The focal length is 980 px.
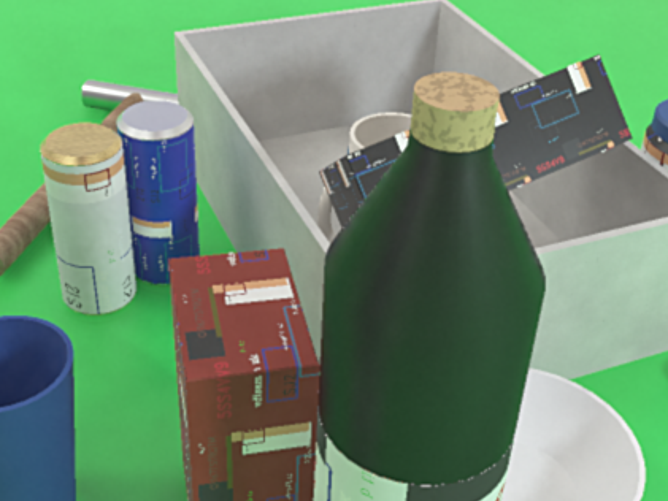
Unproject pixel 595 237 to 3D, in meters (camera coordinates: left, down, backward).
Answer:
(-0.163, -0.008, -0.609)

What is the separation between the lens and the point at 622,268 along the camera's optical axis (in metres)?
0.633

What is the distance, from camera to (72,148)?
643mm

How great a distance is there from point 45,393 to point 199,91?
1.190ft

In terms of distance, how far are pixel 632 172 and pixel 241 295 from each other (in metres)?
0.345

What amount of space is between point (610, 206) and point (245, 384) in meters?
0.390

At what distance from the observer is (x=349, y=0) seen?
121.3 centimetres

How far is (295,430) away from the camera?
1.567ft

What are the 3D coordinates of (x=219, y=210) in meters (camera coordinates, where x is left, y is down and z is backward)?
(0.094, -0.033, -0.807)

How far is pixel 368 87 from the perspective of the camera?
935 mm

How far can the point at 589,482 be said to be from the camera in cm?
59.3

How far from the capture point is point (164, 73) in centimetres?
103.0

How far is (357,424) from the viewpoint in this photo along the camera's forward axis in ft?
1.294

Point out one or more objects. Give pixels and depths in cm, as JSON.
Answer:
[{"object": "cup", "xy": [16, 439], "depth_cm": 49.6}, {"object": "bottle", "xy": [419, 397], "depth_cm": 37.2}, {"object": "can", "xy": [159, 186], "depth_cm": 68.6}]
